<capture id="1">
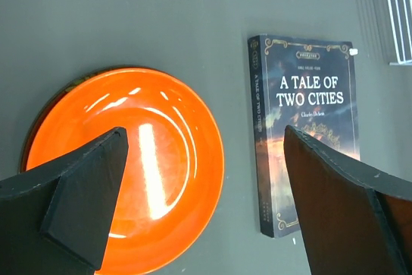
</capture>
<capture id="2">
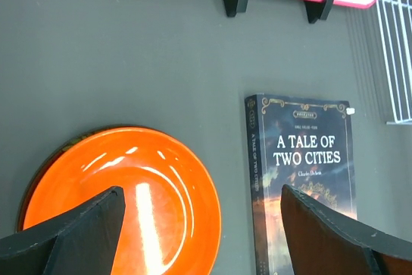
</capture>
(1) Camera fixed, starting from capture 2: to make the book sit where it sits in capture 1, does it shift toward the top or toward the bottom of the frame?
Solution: toward the top
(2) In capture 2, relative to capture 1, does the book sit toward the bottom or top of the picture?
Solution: bottom
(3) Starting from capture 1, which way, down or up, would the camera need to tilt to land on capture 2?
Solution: up
